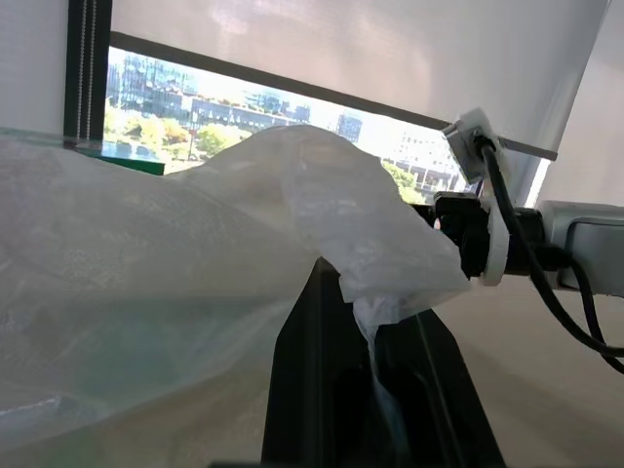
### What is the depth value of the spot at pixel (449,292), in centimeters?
~6.9 centimeters

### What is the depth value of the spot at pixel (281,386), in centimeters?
~6.1 centimeters

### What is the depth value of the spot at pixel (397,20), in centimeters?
~89.6 centimeters

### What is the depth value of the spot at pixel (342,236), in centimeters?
~7.6 centimeters

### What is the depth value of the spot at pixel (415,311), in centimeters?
~6.9 centimeters

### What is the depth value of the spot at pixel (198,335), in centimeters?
~11.1 centimeters

